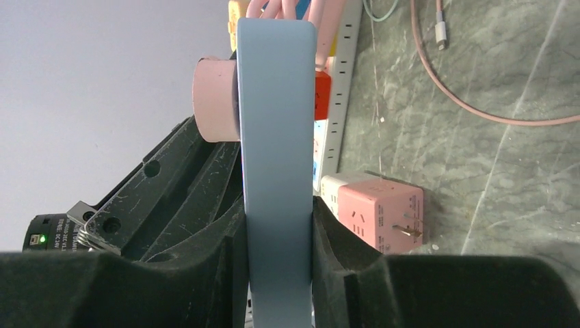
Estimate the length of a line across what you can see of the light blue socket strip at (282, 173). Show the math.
Real span ≈ 2.6 cm
Edges: (243, 173), (312, 173)
Span in the image = 312 - 243 = 69 px
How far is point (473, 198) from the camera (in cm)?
22.7
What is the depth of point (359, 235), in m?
0.281
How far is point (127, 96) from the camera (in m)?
0.731
